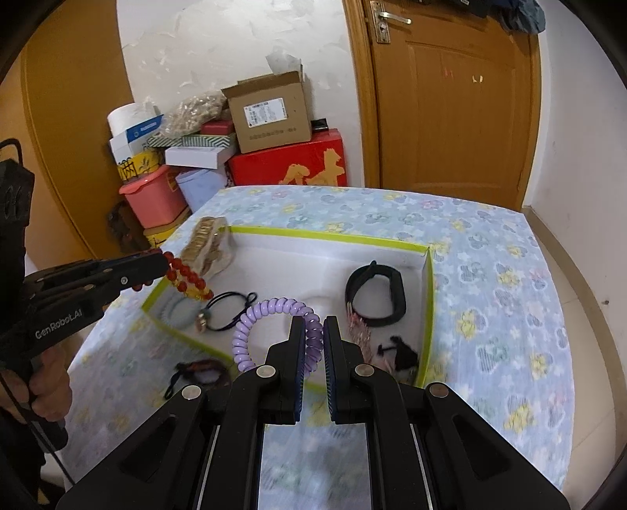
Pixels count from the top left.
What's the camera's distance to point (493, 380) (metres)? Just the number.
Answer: 0.139
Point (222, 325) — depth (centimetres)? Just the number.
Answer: 22.5
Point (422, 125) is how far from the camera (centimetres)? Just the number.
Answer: 74.7
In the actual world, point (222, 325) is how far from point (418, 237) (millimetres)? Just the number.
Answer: 245
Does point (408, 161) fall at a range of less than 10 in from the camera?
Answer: no
